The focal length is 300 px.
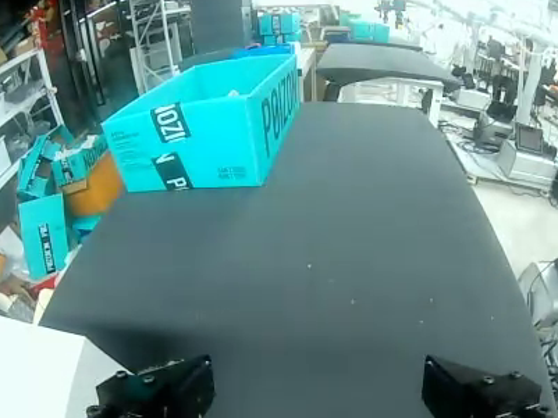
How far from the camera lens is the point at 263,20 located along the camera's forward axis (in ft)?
5.09

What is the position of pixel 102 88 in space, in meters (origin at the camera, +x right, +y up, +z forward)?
(-2.054, 1.459, 2.744)

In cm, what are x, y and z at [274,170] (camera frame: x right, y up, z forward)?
(-0.8, 6.9, 52.2)

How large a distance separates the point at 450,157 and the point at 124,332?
0.63 metres

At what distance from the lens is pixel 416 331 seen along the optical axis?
25.7 cm

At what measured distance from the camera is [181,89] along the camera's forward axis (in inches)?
27.04

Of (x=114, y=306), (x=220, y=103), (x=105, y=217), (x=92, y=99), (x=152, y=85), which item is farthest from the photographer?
(x=152, y=85)

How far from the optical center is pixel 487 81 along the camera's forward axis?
2.38 meters

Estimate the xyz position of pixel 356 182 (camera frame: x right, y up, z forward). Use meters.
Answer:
(0.126, 0.045, 0.467)

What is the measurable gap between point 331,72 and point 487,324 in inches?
49.42

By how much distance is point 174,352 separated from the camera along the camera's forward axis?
0.27 metres

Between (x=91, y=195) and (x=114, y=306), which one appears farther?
(x=91, y=195)

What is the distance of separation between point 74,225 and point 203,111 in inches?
58.67

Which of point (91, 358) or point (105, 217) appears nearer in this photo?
point (91, 358)

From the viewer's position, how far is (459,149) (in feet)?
5.96

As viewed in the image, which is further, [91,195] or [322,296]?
[91,195]

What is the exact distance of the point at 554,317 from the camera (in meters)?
0.62

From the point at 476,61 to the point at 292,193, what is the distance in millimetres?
3358

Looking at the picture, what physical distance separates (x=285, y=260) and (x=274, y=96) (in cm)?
31.7

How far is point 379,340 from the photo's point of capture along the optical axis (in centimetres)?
25.6

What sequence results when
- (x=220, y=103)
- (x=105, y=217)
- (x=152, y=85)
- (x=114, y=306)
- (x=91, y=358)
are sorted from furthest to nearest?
(x=152, y=85), (x=105, y=217), (x=220, y=103), (x=114, y=306), (x=91, y=358)

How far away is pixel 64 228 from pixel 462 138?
8.969 ft

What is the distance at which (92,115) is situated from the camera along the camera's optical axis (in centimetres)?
261.6
